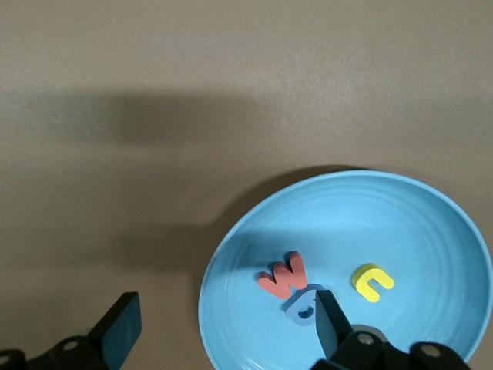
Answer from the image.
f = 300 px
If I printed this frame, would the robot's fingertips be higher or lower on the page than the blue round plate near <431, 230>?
Lower

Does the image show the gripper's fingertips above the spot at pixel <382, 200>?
No

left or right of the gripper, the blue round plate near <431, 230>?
Right

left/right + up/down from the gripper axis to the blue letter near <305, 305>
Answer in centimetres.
5.2 cm to the right, 3.1 cm down

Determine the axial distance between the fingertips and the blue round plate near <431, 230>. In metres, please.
0.037 m

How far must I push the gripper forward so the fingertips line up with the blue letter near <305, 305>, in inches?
1.7 in

